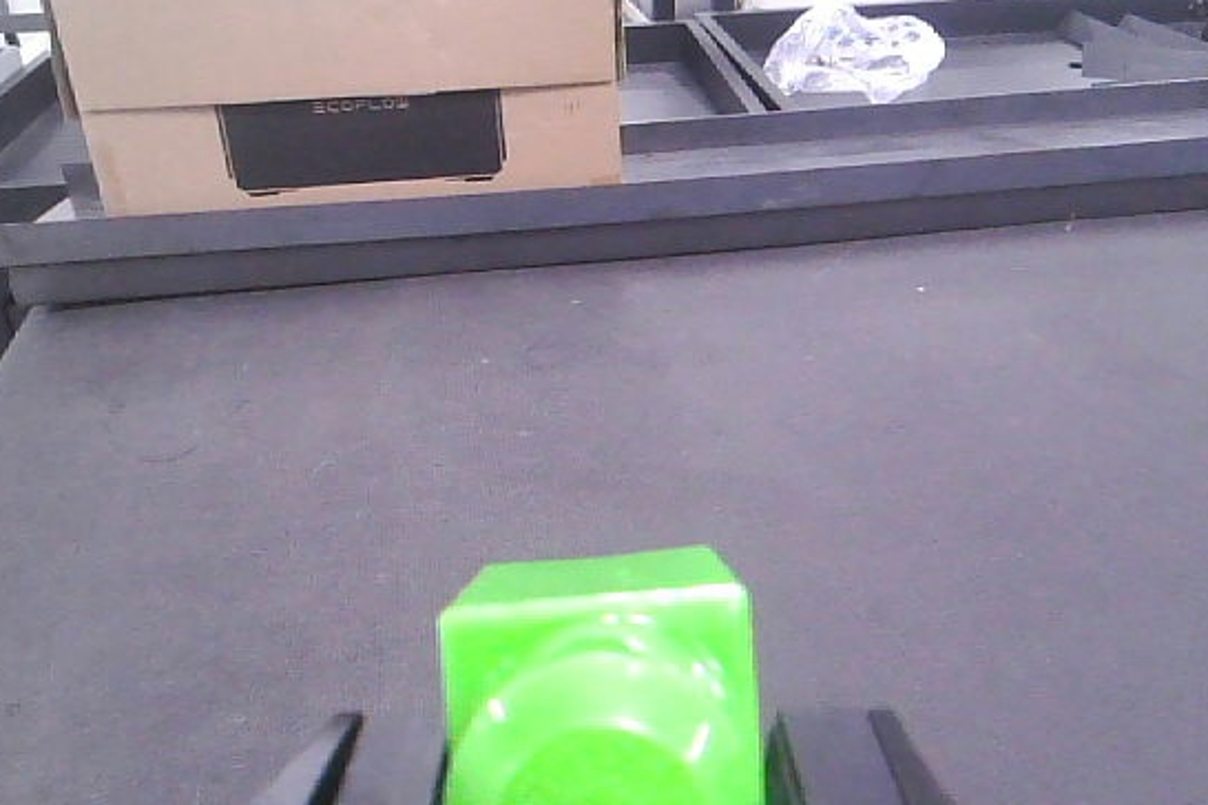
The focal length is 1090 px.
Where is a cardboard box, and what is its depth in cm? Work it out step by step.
Location: (220, 100)
Edge pixels: (74, 102), (618, 102)
Span in the image = 618 − 74 = 544 px
True span ≈ 45.8 cm
Distance from the camera = focal length × true span ÷ span in the image = 1090 × 45.8 ÷ 544 = 91.8 cm
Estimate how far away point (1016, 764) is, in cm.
55.0
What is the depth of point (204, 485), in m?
0.769
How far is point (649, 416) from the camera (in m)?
0.829
